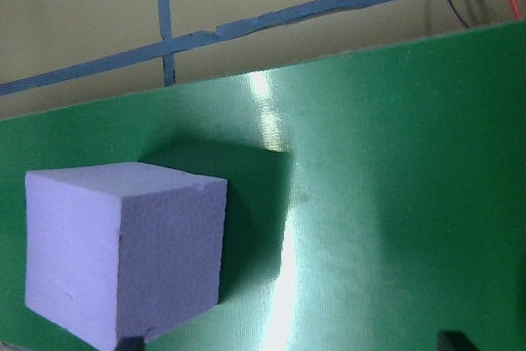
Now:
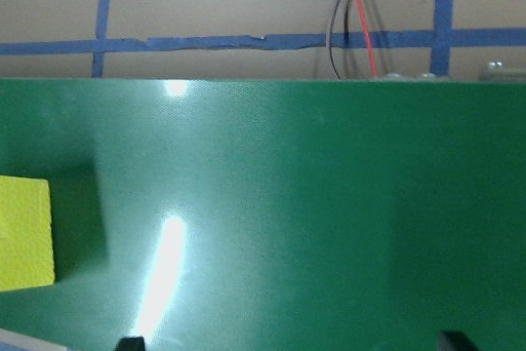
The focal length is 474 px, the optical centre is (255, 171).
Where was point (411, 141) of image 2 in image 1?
out of view
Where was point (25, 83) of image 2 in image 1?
[94, 108]
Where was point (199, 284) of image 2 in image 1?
[327, 318]
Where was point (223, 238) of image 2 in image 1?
[347, 259]
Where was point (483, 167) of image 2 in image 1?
out of view
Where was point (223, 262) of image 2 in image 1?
[352, 288]
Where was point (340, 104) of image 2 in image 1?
[485, 59]
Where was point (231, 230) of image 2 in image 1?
[356, 248]
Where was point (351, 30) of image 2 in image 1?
out of view
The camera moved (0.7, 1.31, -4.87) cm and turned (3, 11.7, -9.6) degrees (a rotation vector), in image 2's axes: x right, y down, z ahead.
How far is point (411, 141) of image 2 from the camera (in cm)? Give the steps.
Same point in image 1: out of view, so can't triangulate
Depth by eye ≈ 20.3 cm
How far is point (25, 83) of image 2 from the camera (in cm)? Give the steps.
Same point in image 1: (94, 108)
Lens distortion: small
With the camera's turn undone = (94, 108) rotated by (-3, -11.7, 9.6) degrees = (-9, 92)
Disparity in x = -9 - 25 = -34 px
Pixels from centre = -9 - 255 = -264 px
Depth = (focal length * move right - pixels from centre * move ahead) / disparity = (474 * 0.7 - (-264) * (-4.87)) / (-34) = (331.8 - 1285.68) / (-34) = -953.88 / (-34) = 28.1 cm
